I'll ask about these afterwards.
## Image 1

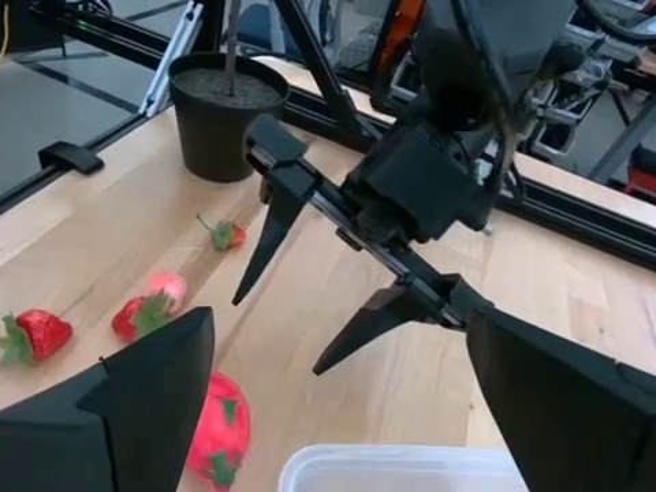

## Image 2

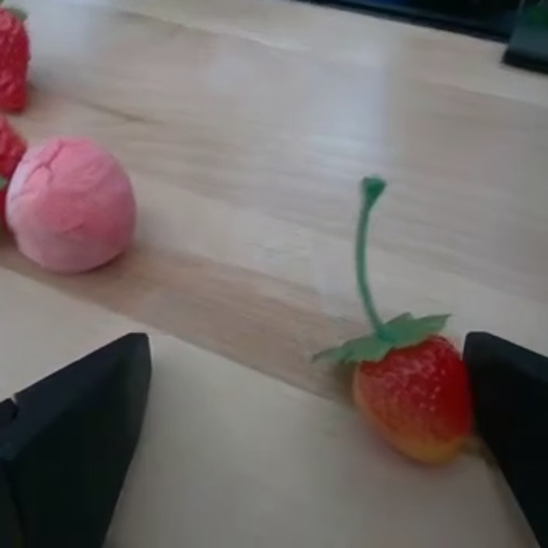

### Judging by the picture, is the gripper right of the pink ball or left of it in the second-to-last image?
right

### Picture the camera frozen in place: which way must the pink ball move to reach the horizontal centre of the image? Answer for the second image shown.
right

